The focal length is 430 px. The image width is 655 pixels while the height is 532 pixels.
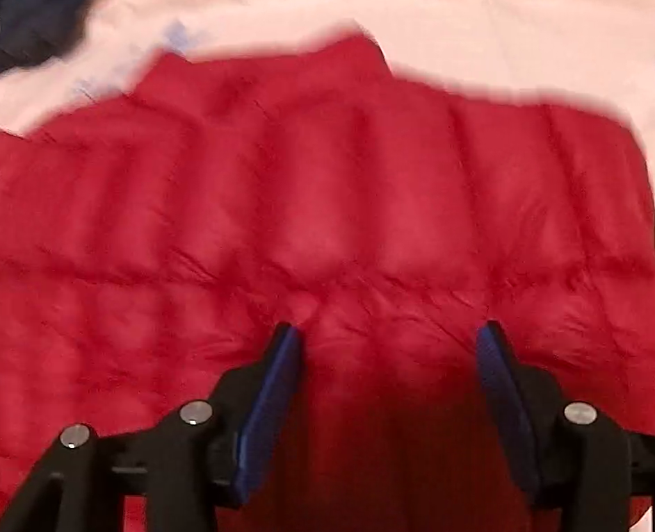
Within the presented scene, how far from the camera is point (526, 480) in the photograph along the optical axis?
0.214 feet

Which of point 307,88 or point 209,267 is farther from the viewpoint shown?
point 307,88

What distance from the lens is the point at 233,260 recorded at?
0.126 meters

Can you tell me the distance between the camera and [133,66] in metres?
0.378

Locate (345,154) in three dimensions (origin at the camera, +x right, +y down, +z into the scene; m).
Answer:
(0.006, -0.037, 0.140)

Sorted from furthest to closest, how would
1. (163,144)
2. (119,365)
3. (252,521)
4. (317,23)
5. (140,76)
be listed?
(317,23)
(140,76)
(163,144)
(119,365)
(252,521)

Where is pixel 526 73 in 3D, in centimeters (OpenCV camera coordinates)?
(13.9, -13.6, 25.8)

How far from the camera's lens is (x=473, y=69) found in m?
0.270

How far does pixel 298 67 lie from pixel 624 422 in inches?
9.50

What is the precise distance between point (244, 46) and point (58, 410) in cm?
34.1

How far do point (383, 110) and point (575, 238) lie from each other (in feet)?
0.274

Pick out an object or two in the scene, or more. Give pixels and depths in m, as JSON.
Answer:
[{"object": "jacket", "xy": [282, 213], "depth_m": 0.132}]

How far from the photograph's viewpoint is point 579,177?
11.9cm

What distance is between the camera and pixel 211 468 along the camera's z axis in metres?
0.069

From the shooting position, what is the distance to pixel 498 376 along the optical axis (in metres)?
0.089

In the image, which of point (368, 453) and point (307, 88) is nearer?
point (368, 453)

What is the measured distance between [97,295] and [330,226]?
80 mm

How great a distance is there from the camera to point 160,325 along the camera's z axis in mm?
121
